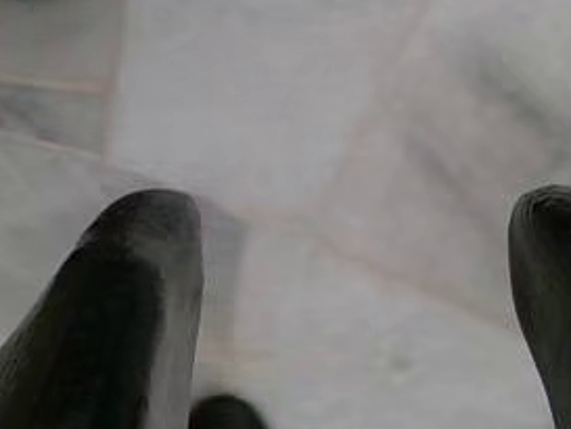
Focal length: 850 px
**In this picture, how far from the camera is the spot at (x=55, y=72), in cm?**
69.9 cm.

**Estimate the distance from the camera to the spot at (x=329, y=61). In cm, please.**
69.1 cm.

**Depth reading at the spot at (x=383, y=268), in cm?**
67.4 cm.

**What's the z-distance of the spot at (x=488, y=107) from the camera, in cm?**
68.5 cm.

